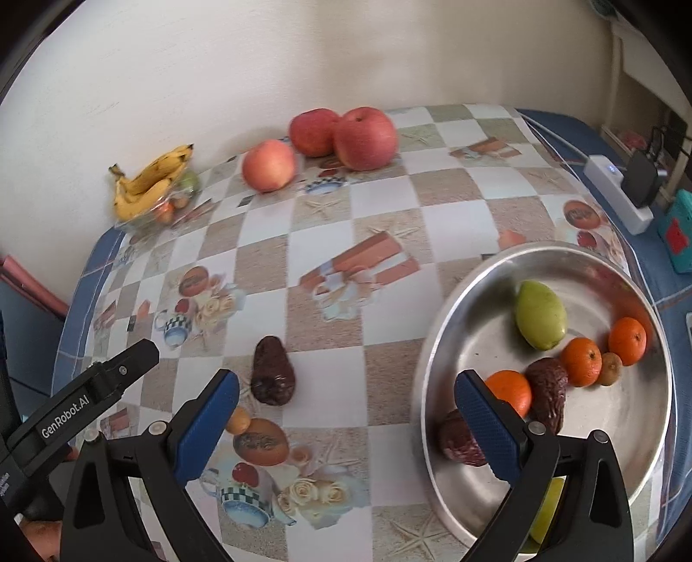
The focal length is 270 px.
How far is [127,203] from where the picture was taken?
0.36m

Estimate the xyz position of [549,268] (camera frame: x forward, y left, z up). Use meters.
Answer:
(0.167, -0.165, 0.023)

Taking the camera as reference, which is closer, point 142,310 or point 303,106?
point 142,310

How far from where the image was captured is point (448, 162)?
0.887ft

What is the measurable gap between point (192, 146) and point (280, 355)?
41.9cm

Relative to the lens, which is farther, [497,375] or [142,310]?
[142,310]

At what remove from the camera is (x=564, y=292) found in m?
0.17

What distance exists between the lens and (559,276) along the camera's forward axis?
16.7 centimetres

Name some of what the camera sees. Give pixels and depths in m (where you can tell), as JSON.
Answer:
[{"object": "white power strip", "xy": [614, 190]}, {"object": "yellow-green fruit", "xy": [547, 510]}, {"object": "green pear", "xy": [541, 320], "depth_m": 0.143}, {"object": "teal box", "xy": [677, 229]}, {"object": "steel bowl", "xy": [472, 277], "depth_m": 0.168}, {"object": "small brown fruit", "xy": [611, 368]}]

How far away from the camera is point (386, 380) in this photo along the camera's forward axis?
0.18 metres

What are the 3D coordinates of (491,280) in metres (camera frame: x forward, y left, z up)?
(0.170, -0.105, 0.012)

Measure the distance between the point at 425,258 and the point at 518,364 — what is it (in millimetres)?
116

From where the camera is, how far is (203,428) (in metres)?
0.07

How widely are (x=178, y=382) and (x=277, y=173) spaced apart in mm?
266

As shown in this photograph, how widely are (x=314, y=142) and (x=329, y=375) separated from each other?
290 millimetres

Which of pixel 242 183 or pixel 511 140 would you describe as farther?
pixel 242 183

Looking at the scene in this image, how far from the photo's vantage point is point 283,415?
0.626 ft

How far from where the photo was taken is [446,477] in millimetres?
126
